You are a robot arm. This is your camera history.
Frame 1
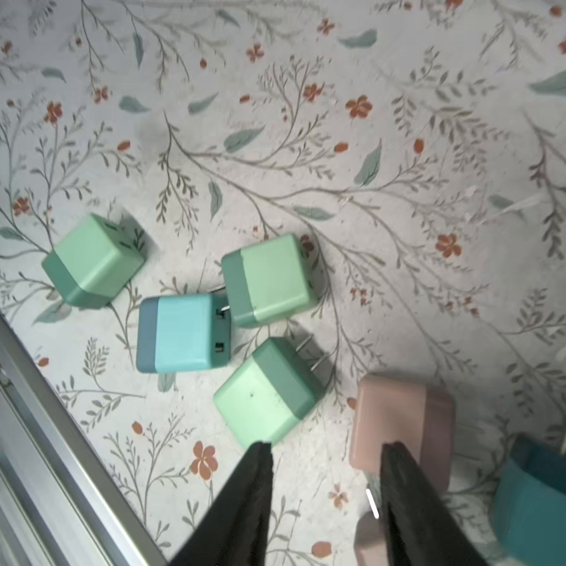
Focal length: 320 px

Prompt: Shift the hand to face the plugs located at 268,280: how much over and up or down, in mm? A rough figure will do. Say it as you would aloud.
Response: thirty-five millimetres left / ten millimetres up

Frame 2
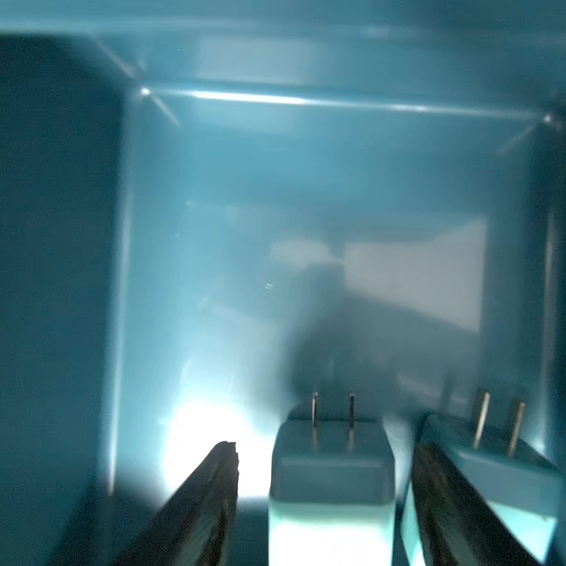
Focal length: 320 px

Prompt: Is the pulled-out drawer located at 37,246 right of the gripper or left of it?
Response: left

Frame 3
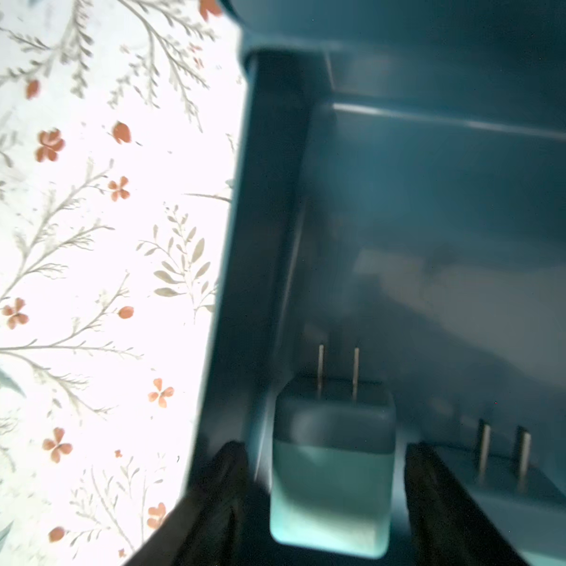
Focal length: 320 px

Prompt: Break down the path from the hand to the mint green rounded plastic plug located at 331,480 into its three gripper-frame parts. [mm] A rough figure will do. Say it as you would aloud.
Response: zero millimetres left / eight millimetres down / one millimetre back

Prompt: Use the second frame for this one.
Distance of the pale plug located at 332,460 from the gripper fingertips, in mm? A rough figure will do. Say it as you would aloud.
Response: seven millimetres

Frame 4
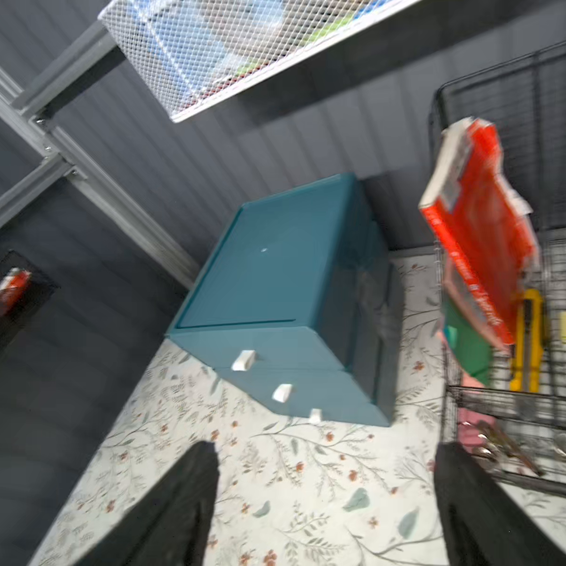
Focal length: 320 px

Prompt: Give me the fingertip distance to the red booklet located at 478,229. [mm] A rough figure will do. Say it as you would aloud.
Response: two hundred ninety millimetres

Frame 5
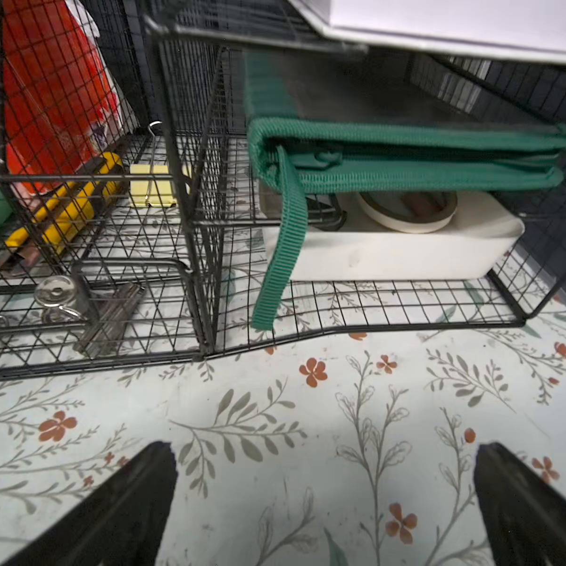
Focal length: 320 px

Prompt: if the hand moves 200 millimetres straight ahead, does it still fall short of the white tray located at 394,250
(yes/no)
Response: no

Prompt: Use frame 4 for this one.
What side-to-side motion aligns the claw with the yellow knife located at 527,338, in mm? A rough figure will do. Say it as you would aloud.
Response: two hundred thirty-three millimetres right

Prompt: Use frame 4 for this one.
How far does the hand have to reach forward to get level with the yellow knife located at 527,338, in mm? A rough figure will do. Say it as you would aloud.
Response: two hundred fifty millimetres

